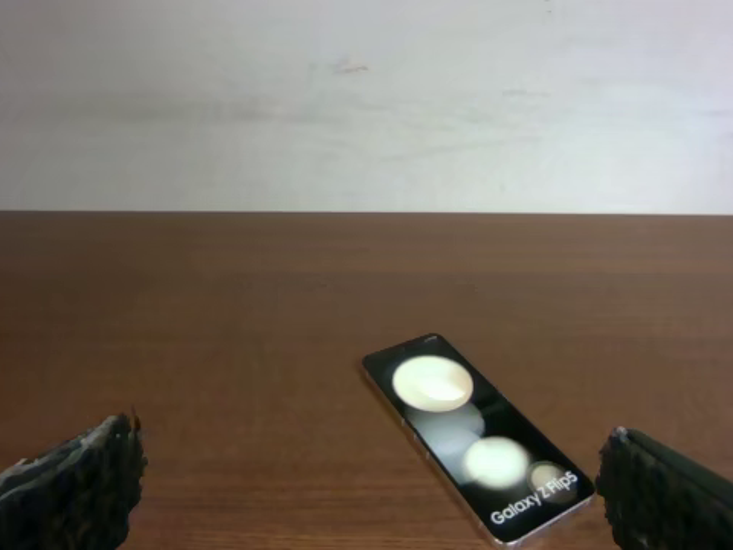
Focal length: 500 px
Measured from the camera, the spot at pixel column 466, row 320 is 16.9 inches away.
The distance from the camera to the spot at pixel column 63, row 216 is 25.1 inches.
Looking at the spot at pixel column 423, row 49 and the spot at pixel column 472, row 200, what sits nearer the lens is the spot at pixel column 423, row 49.
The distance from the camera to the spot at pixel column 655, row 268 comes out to 19.6 inches.
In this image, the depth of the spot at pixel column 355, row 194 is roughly 24.4 inches.
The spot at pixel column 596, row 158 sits 22.8 inches from the camera.
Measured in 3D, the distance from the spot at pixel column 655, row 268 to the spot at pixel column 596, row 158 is 6.2 inches.
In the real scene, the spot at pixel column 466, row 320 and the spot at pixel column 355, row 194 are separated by 10.1 inches, point to point.
